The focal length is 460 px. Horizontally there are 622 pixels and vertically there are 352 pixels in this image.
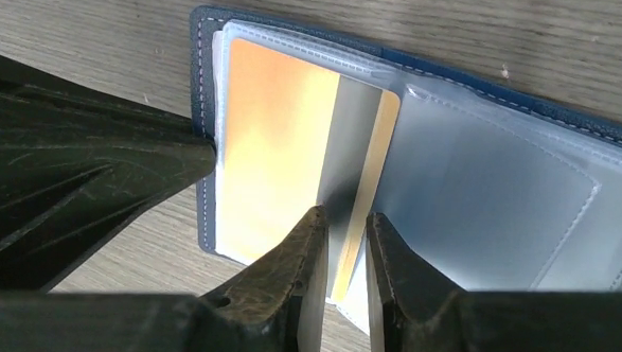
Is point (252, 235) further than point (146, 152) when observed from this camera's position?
Yes

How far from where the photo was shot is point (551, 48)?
10.8 centimetres

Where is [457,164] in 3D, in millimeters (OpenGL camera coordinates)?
(41, 3, -126)

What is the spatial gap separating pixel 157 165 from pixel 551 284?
0.404 ft

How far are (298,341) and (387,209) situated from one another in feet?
0.222

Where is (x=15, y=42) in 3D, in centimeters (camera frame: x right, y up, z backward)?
(-13.1, 5.9, -21.5)

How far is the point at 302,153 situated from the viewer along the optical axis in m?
0.148

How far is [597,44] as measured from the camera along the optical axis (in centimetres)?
10.3

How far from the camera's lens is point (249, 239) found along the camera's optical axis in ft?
0.584

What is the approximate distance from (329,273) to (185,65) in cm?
9.1

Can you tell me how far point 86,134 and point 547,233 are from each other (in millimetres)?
125

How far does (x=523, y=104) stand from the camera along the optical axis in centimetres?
11.5

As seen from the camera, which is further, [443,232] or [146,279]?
[146,279]

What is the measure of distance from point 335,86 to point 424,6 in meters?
0.033

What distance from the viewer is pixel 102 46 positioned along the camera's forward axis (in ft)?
0.618

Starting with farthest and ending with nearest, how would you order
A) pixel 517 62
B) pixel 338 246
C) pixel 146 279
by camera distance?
pixel 146 279
pixel 338 246
pixel 517 62

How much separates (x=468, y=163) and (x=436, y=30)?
1.48 inches

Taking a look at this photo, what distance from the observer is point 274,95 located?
0.142 metres

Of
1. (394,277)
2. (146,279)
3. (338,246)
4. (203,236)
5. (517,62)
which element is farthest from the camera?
(146,279)

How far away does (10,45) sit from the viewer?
0.714 feet

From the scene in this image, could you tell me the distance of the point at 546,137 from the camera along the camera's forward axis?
0.368 ft

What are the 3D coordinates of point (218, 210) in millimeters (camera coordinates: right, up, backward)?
(-34, -13, -178)

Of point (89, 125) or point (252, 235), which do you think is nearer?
point (89, 125)
